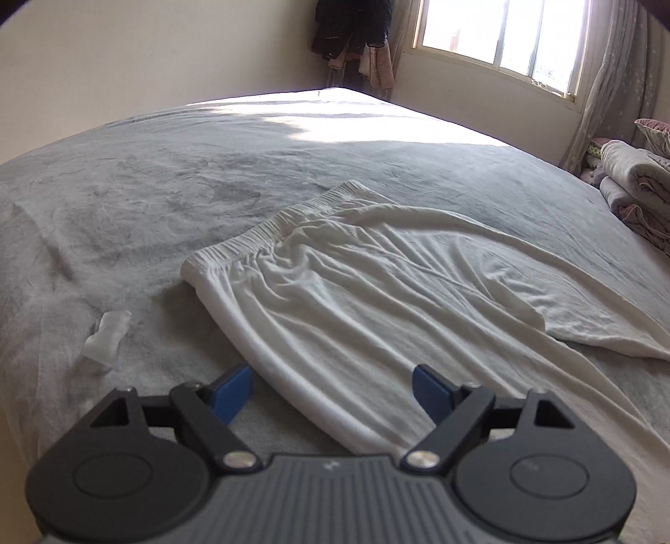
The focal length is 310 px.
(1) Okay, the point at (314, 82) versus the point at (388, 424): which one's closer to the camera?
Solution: The point at (388, 424)
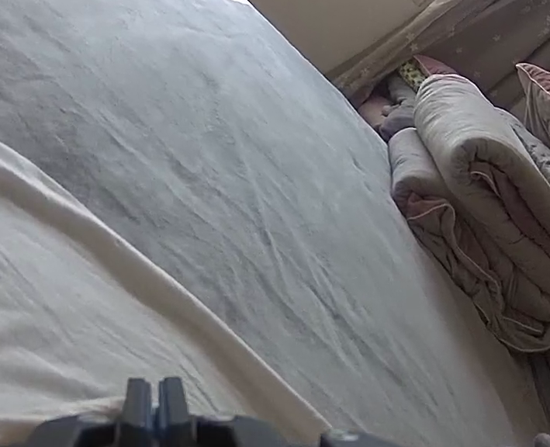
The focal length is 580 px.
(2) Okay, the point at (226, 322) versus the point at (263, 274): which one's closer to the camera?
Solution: The point at (226, 322)
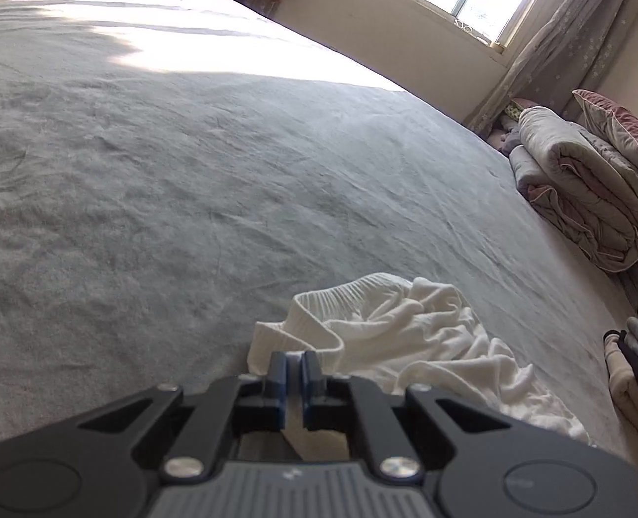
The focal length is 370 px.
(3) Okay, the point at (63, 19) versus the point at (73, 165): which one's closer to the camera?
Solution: The point at (73, 165)
